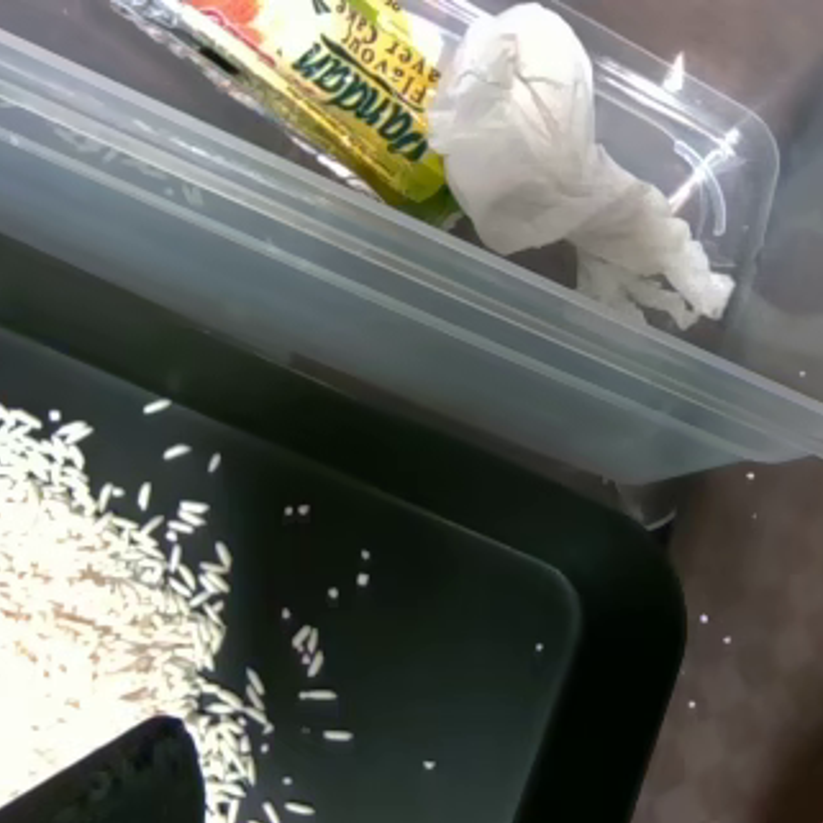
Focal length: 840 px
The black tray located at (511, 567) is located 12 cm from the end effector's fingertips.
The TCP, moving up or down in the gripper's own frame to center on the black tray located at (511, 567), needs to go 5 cm down.
